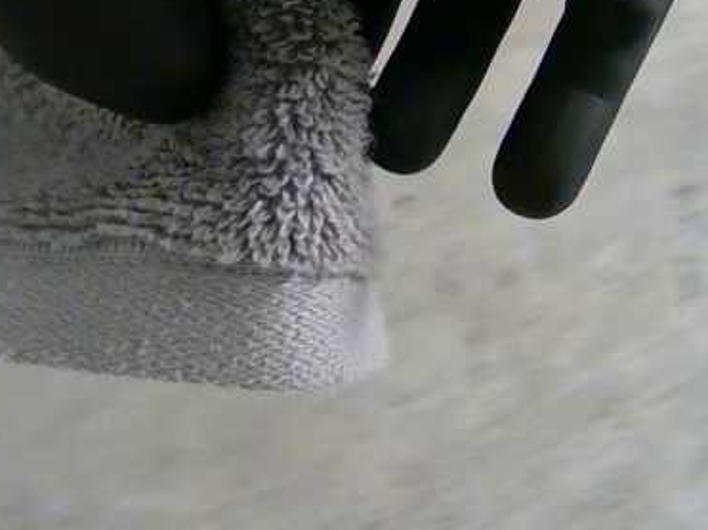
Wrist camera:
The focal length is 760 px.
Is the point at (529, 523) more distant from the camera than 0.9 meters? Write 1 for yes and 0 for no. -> 0
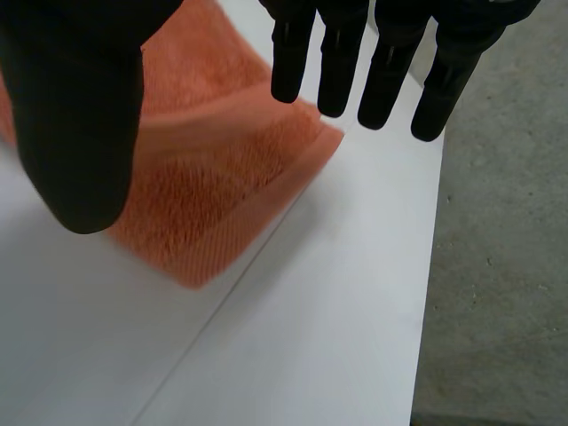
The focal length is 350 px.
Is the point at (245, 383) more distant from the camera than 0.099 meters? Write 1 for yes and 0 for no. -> 1
